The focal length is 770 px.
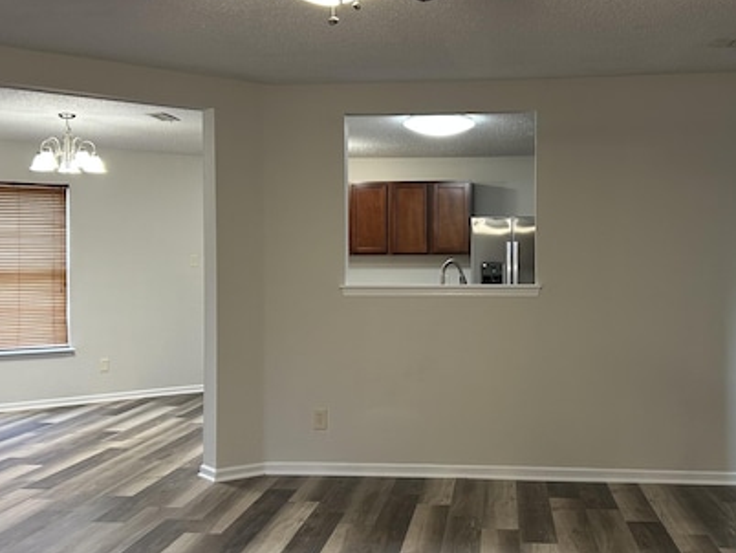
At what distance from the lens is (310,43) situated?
3760mm

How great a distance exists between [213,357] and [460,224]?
3.52 m

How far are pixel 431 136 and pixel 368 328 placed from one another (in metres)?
2.51

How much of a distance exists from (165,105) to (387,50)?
55.6 inches

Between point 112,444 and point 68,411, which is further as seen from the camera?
point 68,411

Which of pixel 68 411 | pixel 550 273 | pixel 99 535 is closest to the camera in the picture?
pixel 99 535

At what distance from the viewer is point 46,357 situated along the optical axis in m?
7.12

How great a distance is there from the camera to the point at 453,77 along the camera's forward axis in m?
4.45

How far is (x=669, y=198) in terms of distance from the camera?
434 centimetres

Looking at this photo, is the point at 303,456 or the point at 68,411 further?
the point at 68,411

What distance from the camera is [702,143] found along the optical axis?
4.31 m

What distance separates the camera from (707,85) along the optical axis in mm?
4296

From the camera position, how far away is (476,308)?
14.9 ft

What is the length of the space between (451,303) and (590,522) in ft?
4.87

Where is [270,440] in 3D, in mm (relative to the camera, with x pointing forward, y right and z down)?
(4728, -591, 996)

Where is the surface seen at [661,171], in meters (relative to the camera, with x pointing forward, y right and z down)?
(4.35, 1.70, -0.61)

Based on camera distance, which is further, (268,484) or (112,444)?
(112,444)

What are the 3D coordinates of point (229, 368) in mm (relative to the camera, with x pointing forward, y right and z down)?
(4646, -820, 550)

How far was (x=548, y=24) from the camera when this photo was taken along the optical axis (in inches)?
134

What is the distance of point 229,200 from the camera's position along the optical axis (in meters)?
4.64

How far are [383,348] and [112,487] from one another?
5.66 ft

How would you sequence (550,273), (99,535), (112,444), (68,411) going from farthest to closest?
(68,411)
(112,444)
(550,273)
(99,535)

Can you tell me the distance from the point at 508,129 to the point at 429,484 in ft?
10.3
